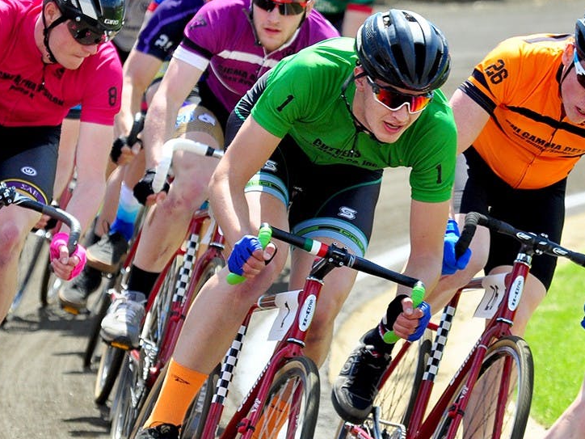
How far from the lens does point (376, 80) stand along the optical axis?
977 cm

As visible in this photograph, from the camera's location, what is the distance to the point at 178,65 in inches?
523

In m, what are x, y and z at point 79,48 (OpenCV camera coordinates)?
(-0.95, -0.76, 11.57)

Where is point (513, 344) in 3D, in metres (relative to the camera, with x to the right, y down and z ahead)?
(0.88, 0.50, 10.32)

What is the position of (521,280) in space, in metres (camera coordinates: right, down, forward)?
(0.98, 0.26, 11.07)

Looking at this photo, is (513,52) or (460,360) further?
(460,360)

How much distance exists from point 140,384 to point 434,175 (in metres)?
2.86

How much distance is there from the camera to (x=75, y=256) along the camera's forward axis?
10.6 meters

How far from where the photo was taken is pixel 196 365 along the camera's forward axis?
1040cm

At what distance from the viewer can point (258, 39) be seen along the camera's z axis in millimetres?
13484

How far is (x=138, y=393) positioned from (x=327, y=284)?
8.15 ft

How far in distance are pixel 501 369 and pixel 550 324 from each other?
654 cm

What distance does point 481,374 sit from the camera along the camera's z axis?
10.7 m

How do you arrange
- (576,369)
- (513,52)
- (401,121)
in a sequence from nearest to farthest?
(401,121), (513,52), (576,369)

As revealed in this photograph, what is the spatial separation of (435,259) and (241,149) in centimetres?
100

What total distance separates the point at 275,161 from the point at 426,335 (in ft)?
7.59

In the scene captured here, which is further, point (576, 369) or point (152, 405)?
point (576, 369)

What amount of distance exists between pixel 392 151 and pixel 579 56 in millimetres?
1022

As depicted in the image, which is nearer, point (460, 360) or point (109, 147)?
point (109, 147)

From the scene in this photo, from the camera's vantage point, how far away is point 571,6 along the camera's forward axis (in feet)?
137

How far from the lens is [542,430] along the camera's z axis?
1339cm

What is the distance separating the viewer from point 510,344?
34.1 ft

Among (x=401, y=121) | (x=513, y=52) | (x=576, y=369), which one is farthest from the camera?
(x=576, y=369)
